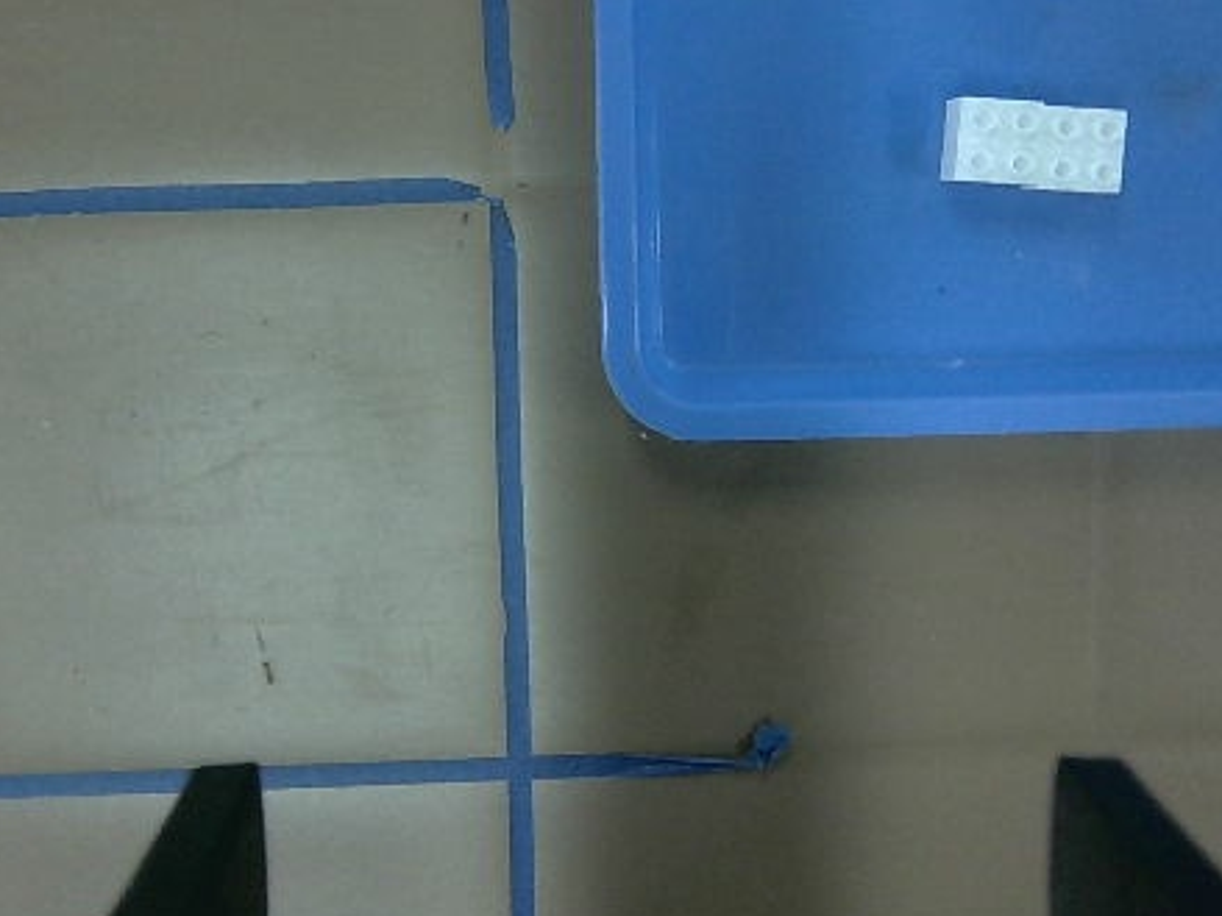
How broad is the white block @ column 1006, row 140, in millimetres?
Roughly 33 mm.
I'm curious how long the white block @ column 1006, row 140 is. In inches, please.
Maybe 2.7 in.
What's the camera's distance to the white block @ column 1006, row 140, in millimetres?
492 mm, roughly.
